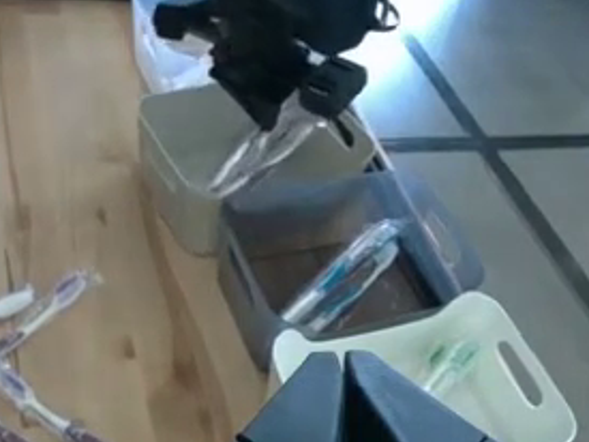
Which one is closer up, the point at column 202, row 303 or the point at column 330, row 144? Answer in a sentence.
Looking at the point at column 202, row 303 and the point at column 330, row 144, the camera sits closer to the point at column 202, row 303.
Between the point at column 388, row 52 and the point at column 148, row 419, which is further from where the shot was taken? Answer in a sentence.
Comparing how far the point at column 148, row 419 and the point at column 388, row 52 are from the camera, the farther is the point at column 388, row 52.
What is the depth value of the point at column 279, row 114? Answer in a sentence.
Looking through the camera, the point at column 279, row 114 is about 56 centimetres away.
